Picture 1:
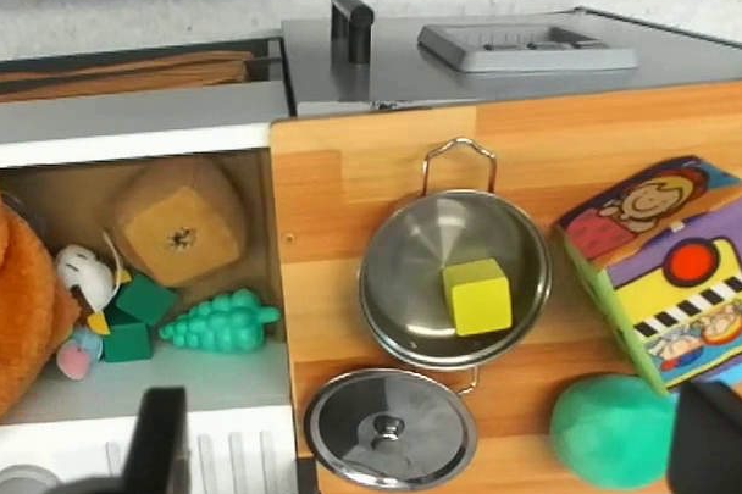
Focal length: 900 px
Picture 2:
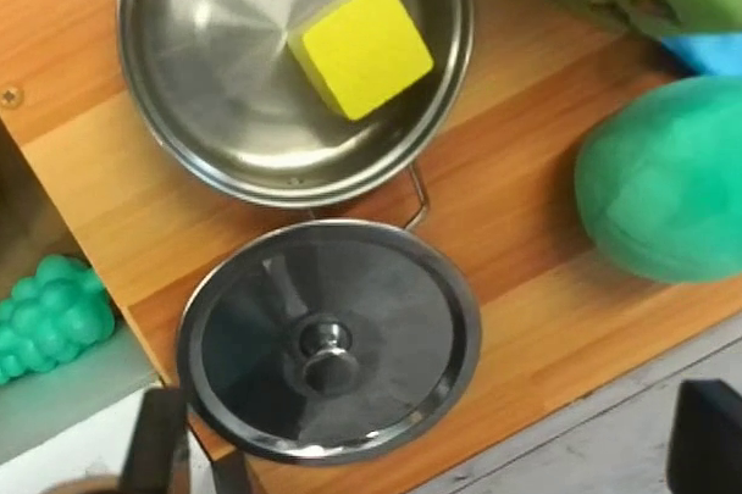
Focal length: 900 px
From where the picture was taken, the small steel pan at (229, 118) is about 273 mm away.
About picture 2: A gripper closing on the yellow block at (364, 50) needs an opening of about 32 mm.
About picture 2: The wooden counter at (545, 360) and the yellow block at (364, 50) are 131 mm apart.
